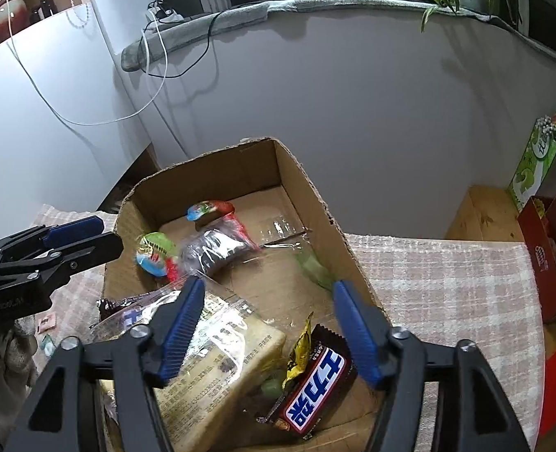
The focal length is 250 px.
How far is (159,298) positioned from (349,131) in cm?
52.4

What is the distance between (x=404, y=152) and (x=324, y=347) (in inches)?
21.23

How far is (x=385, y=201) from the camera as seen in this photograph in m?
0.662

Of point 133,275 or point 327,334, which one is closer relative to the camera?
point 327,334

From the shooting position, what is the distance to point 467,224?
0.543 meters

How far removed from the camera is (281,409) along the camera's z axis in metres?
0.118

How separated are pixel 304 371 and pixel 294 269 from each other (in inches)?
3.64

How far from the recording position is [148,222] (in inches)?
9.73

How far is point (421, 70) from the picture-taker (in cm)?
37.4

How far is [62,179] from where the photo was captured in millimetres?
418

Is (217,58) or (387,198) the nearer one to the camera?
(217,58)

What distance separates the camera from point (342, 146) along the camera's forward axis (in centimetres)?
56.8

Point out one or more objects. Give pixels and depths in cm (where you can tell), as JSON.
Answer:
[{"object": "open cardboard box", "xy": [331, 220], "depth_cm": 16.2}, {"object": "green carton", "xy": [541, 155]}, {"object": "clear bag", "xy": [214, 252]}, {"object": "clear-wrapped pale cake", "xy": [216, 365]}, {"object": "checked cloth", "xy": [451, 278], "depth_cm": 17.7}]

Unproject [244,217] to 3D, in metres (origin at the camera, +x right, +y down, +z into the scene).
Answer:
(-0.033, -0.008, 0.253)

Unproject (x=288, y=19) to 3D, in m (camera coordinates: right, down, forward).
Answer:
(0.024, -0.393, 0.366)

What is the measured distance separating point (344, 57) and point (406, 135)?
0.737 ft

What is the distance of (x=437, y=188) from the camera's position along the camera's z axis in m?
0.581
